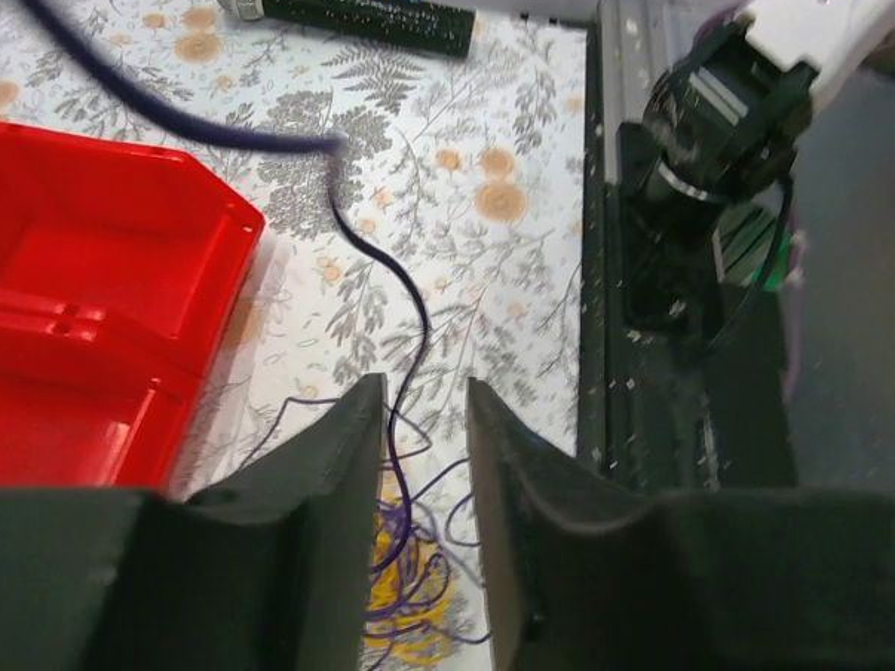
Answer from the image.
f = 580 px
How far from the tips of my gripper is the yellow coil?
roughly 214 mm
